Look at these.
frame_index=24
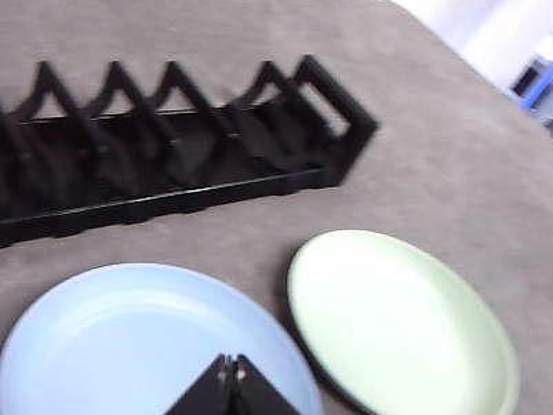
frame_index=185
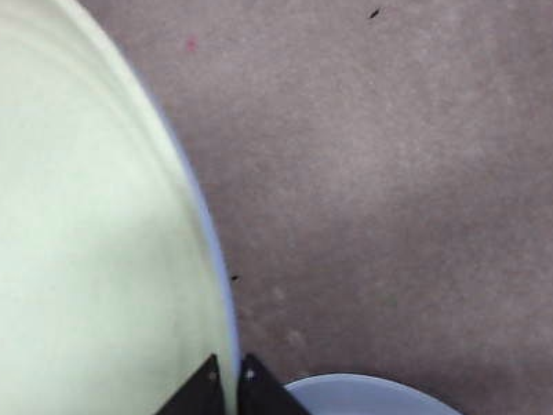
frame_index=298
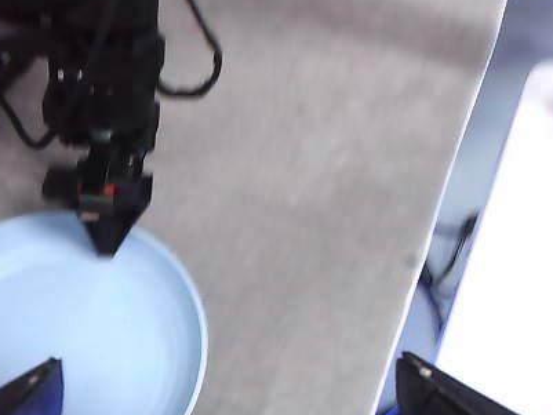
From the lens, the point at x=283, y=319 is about 42 centimetres away.
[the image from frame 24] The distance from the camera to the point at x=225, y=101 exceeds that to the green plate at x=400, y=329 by 16 centimetres.
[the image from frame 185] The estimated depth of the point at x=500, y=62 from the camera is 30 centimetres.
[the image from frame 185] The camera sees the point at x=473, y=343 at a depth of 29 centimetres.
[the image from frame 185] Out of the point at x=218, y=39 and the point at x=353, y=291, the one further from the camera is the point at x=218, y=39.
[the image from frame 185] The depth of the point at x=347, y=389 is 30 centimetres.
